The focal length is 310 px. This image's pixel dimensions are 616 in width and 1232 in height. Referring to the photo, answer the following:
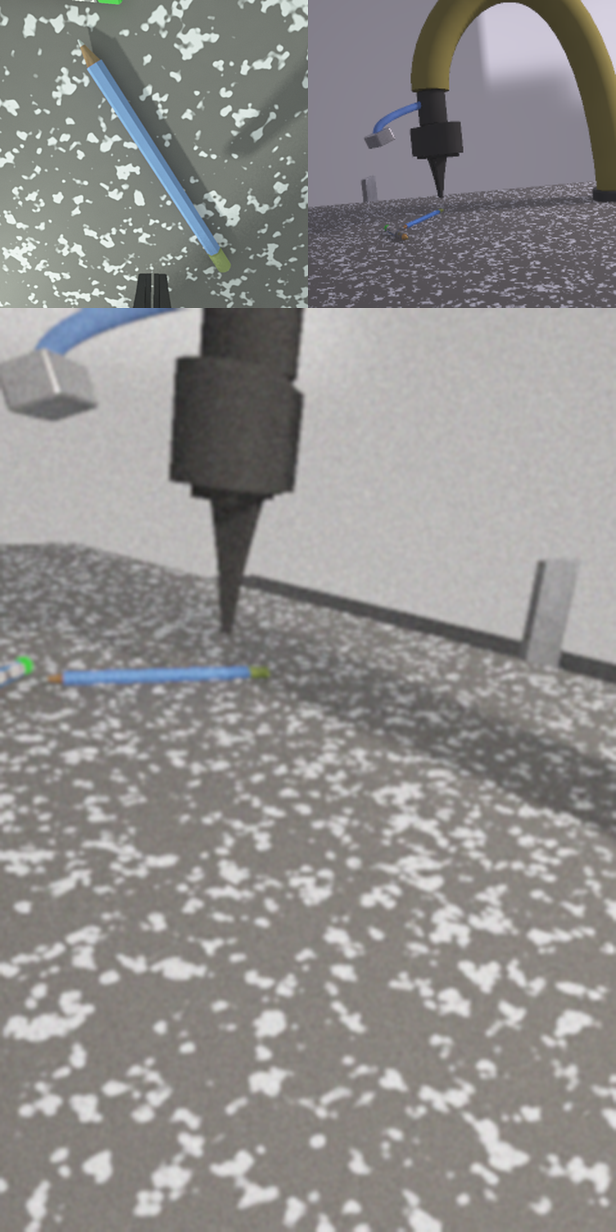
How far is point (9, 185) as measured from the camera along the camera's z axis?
16.6 cm

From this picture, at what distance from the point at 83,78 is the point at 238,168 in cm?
8.8

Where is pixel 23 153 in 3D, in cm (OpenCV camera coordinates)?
(-6.8, 0.0, 15.9)

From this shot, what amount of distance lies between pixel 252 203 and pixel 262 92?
5.9 cm

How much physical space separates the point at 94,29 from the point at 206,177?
89mm

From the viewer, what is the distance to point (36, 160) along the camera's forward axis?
16.0cm

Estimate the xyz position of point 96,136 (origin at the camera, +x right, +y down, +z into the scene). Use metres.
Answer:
(-0.029, -0.009, 0.154)

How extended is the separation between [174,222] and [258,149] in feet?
0.20

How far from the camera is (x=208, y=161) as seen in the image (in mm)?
157

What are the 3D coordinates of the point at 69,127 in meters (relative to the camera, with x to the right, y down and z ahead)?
(-0.042, -0.013, 0.153)

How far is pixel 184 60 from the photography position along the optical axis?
139 millimetres

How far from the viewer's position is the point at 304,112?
0.478ft

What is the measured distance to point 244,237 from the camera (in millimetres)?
172

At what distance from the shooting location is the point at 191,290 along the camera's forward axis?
18.7cm

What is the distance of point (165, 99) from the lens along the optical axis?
146 mm

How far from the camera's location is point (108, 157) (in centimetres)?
15.8
